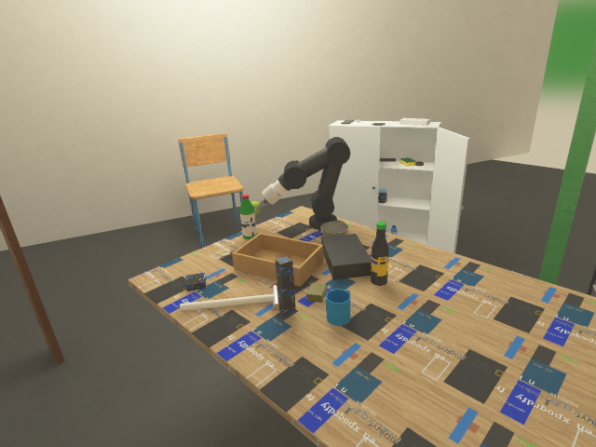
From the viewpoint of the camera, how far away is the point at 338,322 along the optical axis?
1.180 m

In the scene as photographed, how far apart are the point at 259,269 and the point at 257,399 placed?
2.364 feet

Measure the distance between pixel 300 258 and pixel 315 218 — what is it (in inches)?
13.15

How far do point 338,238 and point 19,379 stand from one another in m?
1.808

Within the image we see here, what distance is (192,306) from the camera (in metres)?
1.285

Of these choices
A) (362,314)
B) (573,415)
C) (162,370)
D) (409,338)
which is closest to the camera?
(573,415)

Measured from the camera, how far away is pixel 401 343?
3.616ft

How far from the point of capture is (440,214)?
2.754 m

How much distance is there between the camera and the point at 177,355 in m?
2.081

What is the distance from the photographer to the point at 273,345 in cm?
112.0

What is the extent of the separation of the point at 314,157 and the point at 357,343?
0.882 m

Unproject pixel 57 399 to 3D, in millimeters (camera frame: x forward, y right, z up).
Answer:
(1845, -1156, -847)

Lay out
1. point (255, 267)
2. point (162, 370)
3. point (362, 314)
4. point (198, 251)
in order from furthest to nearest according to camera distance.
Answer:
point (162, 370) > point (198, 251) > point (255, 267) > point (362, 314)

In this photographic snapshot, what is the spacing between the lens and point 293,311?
1.253m

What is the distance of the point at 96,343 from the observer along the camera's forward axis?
2206mm

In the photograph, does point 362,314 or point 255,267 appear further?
point 255,267

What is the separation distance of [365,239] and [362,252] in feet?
0.782

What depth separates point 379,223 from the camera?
1.303 meters

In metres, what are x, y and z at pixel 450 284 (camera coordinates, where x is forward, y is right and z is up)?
(1.358, 0.538, -0.215)

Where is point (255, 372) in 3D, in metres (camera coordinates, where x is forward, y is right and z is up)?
(1.028, -0.113, -0.400)

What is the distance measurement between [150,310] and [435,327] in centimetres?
190.4

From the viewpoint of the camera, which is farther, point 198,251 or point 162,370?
point 162,370

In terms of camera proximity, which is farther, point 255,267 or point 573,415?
point 255,267
